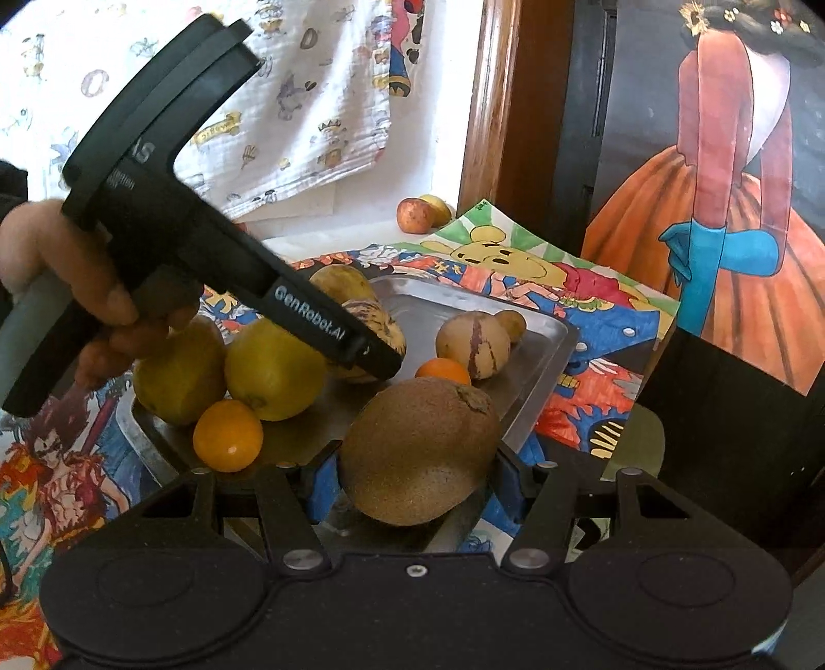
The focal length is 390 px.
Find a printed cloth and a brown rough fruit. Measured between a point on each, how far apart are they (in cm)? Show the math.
Printed cloth: at (289, 93), depth ~ 40.6 cm
Brown rough fruit: at (417, 454), depth ~ 10.9 cm
Difference in the image plane ~ 41.2 cm
Depth difference = 40.6 - 10.9 = 29.7 cm
Distance = sqrt(difference in the image plane**2 + depth difference**2) = sqrt(41.2**2 + 29.7**2) = 50.8 cm
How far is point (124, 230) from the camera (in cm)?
10.4
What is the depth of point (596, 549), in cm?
5.5
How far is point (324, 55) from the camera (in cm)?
40.8
